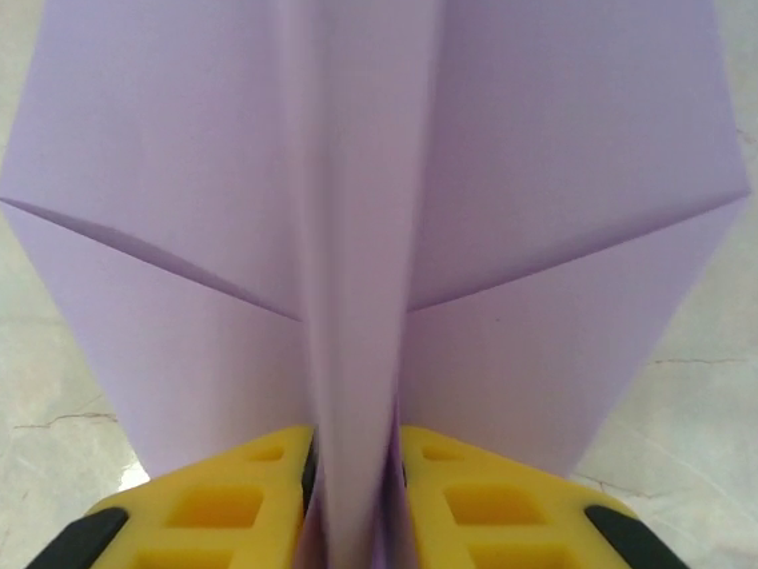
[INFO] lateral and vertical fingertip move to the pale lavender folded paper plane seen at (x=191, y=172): 1 inch left, 2 inches up.
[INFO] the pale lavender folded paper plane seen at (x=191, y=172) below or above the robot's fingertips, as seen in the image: Above.
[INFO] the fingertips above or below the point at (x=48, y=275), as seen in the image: Below.
